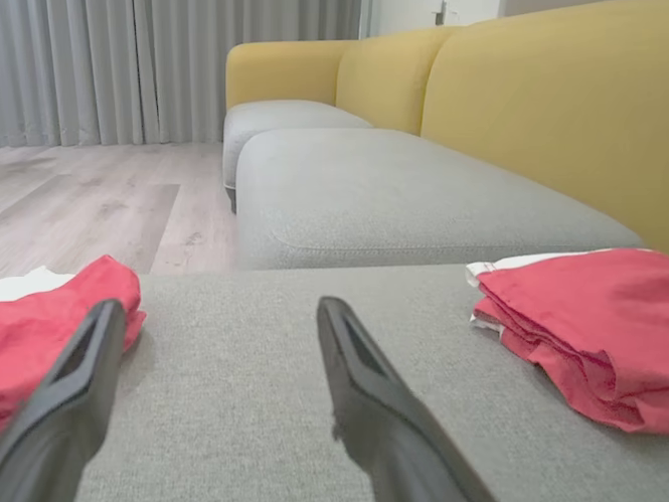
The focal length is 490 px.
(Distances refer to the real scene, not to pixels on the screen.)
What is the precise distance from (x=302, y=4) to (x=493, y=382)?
11.980 ft

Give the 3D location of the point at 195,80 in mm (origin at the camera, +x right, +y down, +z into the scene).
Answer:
(-986, -1229, 3468)

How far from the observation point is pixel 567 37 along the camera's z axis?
109.1 centimetres

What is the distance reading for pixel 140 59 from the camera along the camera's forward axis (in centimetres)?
332.9

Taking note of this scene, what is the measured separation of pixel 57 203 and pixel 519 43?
69.00 inches

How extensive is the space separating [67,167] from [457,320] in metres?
2.843

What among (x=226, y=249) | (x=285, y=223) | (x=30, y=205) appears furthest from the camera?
(x=30, y=205)

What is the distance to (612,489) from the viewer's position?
255 millimetres

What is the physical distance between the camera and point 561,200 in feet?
2.965

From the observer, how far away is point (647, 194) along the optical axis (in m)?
0.862

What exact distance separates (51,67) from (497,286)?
3754 millimetres

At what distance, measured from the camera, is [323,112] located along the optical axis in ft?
7.209

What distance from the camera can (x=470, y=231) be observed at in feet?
2.437

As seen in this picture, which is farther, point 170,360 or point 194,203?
point 194,203

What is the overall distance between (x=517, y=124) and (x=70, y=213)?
1.564 meters

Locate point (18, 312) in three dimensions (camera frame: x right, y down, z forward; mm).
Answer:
(-226, 44, 316)

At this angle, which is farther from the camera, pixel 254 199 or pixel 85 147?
pixel 85 147

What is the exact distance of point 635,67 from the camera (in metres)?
0.903

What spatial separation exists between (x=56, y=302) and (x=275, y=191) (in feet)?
1.965

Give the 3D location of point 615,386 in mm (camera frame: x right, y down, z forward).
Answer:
(144, 72, 291)

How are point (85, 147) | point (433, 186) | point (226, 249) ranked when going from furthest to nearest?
1. point (85, 147)
2. point (226, 249)
3. point (433, 186)

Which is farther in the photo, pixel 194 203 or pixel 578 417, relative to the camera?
pixel 194 203

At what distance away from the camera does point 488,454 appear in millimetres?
265
